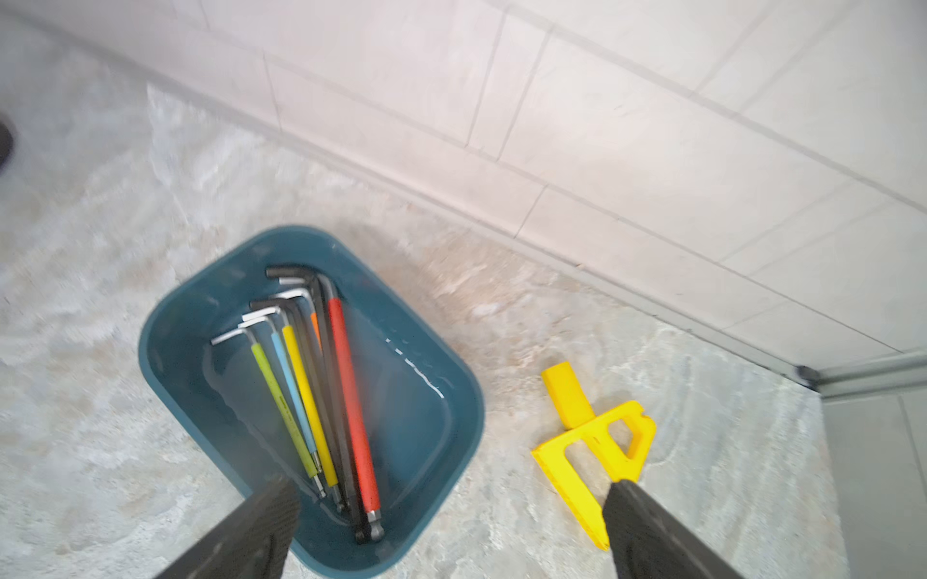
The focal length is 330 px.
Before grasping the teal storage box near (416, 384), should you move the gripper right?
Nope
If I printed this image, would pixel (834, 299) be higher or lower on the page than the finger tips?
Pixel (834, 299) is higher in the image.
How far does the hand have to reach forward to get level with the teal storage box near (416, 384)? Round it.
Around 0.18 m forward.
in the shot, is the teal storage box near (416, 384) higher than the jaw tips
Yep.
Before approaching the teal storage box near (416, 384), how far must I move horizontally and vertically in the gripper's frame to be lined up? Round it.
Go 0.04 m left and 0.12 m down.
